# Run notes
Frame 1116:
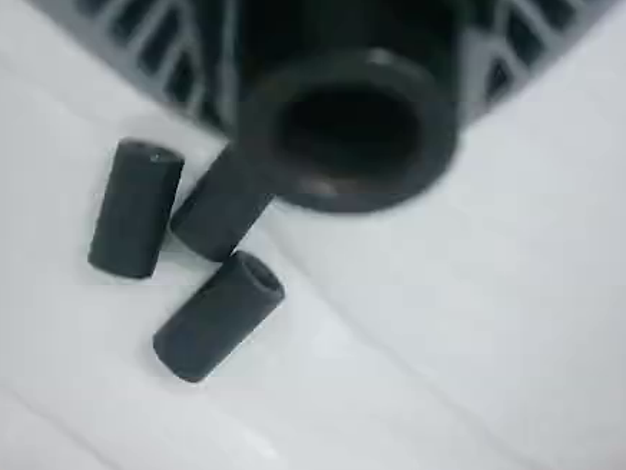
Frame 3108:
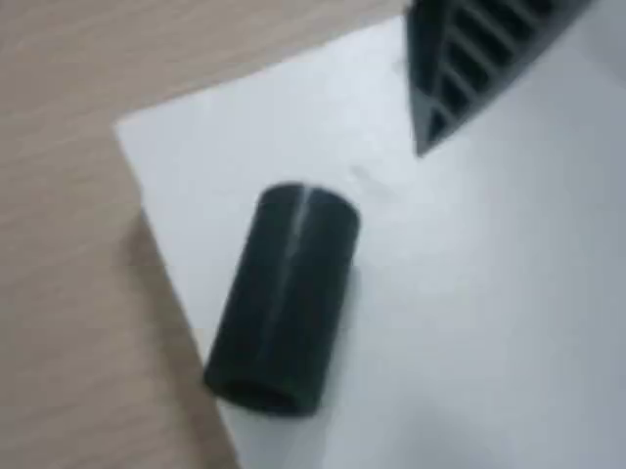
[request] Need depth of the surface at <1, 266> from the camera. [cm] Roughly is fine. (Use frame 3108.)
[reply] ~18 centimeters
